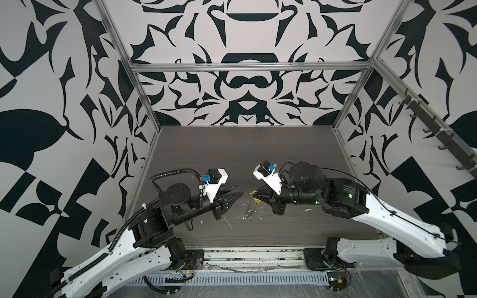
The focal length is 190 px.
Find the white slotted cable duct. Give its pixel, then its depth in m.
(321, 277), 0.714 m
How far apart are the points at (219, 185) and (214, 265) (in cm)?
44.5
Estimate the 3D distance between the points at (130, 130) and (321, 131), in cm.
112.6
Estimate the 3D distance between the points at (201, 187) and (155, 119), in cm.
90.9
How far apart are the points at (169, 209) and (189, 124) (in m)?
0.899
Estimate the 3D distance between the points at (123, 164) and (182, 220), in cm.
61.9
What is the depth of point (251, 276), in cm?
71.9
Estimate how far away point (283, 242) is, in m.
0.797
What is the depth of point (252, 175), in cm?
51.9
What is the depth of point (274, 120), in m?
1.255
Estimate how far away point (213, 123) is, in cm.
125.7
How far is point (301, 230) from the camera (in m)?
0.827
